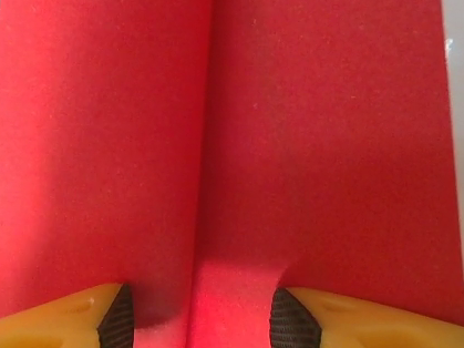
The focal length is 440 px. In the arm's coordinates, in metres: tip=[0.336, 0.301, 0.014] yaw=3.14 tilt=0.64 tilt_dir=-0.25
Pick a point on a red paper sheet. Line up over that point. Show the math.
Red paper sheet: at (329, 190)
Going straight down, the gripper lands at: (218, 295)
Offset right in the image ≈ 0.022 m
Offset up in the image ≈ 0.030 m
Image right, in the arm's axes = (cos(yaw), sin(yaw)) = (cos(3.14), sin(3.14)) = (-1.000, 0.002)
Image up, in the arm's axes = (-sin(yaw), cos(yaw)) = (-0.002, -1.000)
Move = offset right × image right + offset up × image up = 0.022 × (-1.000, 0.002) + 0.030 × (-0.002, -1.000) = (-0.022, -0.030) m
Goal = tip + move = (0.336, 0.301) + (-0.022, -0.030) = (0.314, 0.271) m
Length of the move = √((-0.022)² + (-0.030)²) = 0.037 m
Lined up to begin with (within 0.02 m)? 0.037 ≥ 0.02, so no
